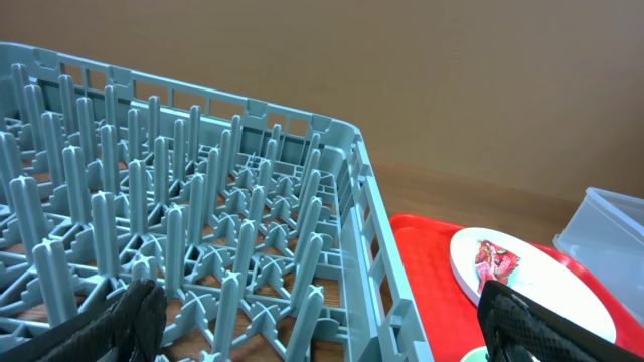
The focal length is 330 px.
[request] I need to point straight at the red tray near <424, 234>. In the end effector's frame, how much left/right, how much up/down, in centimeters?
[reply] Right: 14.1 centimeters, then down: 19.3 centimeters
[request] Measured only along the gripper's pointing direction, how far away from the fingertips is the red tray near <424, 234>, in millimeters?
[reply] Roughly 304 millimeters
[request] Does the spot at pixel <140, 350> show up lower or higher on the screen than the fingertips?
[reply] Lower
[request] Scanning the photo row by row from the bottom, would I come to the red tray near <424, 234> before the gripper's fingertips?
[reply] No
